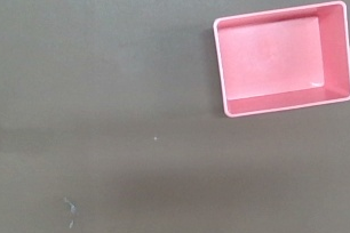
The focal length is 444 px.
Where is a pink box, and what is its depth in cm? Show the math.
Position in the image: (287, 105)
Endpoints: (219, 68), (349, 50)
Apparent span = sqrt((349 - 219)^2 + (68 - 50)^2) = 131 px
Real span: about 15.2 cm
Depth = focal length * real span / apparent span = 444 * 15.2 / 131 = 51.5 cm
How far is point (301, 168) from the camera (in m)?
0.570
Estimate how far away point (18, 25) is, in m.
0.541
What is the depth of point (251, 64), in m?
0.548
